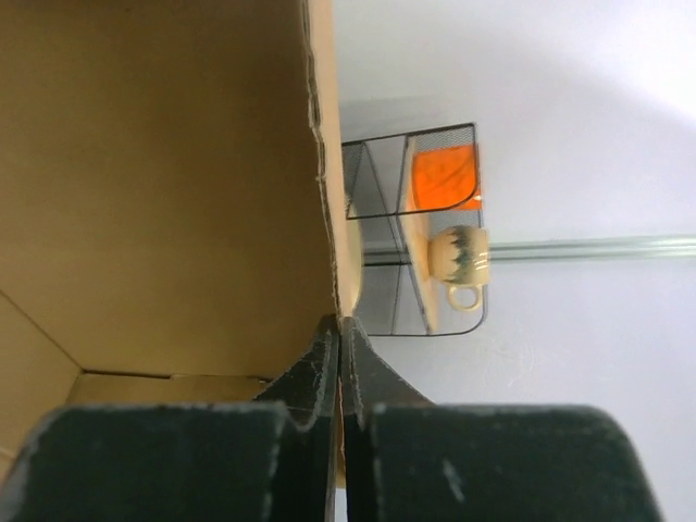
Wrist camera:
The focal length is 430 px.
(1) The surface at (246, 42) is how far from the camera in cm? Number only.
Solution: 13.6
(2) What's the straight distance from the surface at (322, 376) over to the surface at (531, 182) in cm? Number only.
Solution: 70.9
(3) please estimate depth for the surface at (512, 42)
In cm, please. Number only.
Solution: 54.4
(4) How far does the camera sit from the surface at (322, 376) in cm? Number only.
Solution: 9.0
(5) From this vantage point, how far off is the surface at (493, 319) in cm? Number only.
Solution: 74.2
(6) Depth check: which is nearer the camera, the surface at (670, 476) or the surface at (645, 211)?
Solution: surface at (670, 476)
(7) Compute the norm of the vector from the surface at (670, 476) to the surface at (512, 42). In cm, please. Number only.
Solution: 59.6
